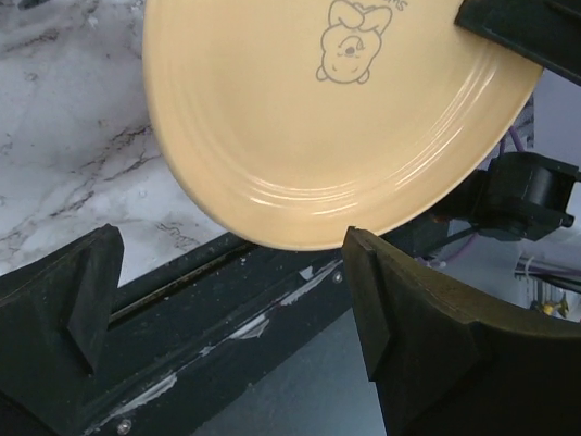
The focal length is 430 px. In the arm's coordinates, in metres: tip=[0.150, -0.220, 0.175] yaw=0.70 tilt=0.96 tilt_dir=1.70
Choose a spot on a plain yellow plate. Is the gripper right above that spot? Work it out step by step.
Plain yellow plate: at (324, 102)
Where the gripper would land: (86, 190)
Error right in the picture ~ 0.067 m
Error up in the picture ~ 0.050 m
Picture right, in the arm's axes = (cos(yaw), sin(yaw)) = (cos(0.70), sin(0.70)) = (0.765, 0.644)
Picture up, in the arm's axes = (-sin(yaw), cos(yaw)) = (-0.644, 0.765)
Move = error right * picture right + error up * picture up = 0.067 * (0.765, 0.644) + 0.050 * (-0.644, 0.765) = (0.019, 0.081) m
Goal = tip + move = (0.150, -0.220) + (0.019, 0.081) = (0.169, -0.139) m
Length of the move = sqrt(0.019**2 + 0.081**2) = 0.083 m
Lined up (within 0.02 m)? 0.083 >= 0.02, so no
